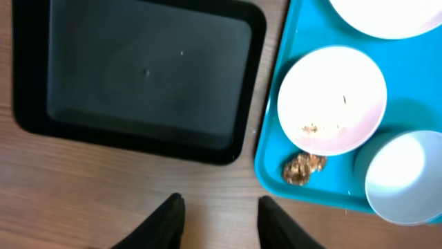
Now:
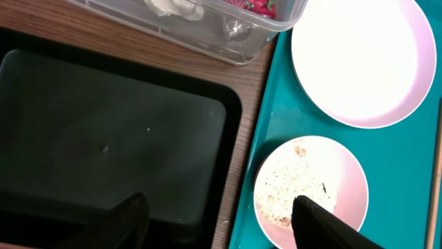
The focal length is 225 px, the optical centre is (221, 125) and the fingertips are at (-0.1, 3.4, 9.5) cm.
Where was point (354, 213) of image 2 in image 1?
[369, 121]
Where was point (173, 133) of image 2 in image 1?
[204, 55]
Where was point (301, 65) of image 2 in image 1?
out of view
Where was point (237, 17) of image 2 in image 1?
out of view
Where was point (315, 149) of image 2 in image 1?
[338, 62]
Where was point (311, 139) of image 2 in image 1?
[333, 49]
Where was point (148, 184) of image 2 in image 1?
[185, 102]
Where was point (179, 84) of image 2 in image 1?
[207, 7]
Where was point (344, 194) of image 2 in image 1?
[363, 104]
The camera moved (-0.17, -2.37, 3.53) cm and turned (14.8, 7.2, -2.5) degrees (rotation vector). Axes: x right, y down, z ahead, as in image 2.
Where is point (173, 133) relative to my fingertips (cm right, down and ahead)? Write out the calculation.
Match in image 1: (204, 55)
Lens distortion: small
Corrected for the turn = (204, 55) rotated by (-14.8, -7.2, 2.5) degrees = (178, 113)
Shift in y = 113 − 133 = -20 px
Pixels from centre = 113 − 125 = -12 px
Depth = (focal length × move down − pixels from centre × move ahead) / shift = (225 × (-2.37) − (-12) × 3.53) / (-20) = (-533.25 − (-42.36)) / (-20) = -490.89 / (-20) = 24.5 cm
Right of the camera = (x − centre x) × depth / focal length = (173 − 221) × 24.5 / 225 = -5.2 cm
Down from the camera = (y − centre y) × depth / focal length = (133 − 125) × 24.5 / 225 = 0.9 cm
Offset = (right, down, depth) − fingertips = (-5.2, 0.9, 24.5) − (-0.1, 3.4, 9.5) = (-5.1, -2.5, 15.0) cm
Between the fingers? no
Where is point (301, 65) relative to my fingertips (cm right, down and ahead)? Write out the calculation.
Match in image 1: out of view, so can't triangulate
Depth by eye ≈ 26.3 cm
Right of the camera = (x − centre x) × depth / focal length = (301 − 221) × 26.3 / 225 = 9.4 cm
Down from the camera = (y − centre y) × depth / focal length = (65 − 125) × 26.3 / 225 = -7.0 cm
Offset = (right, down, depth) − fingertips = (9.4, -7.0, 26.3) − (-0.1, 3.4, 9.5) = (9.5, -10.4, 16.8) cm
Between the fingers? no
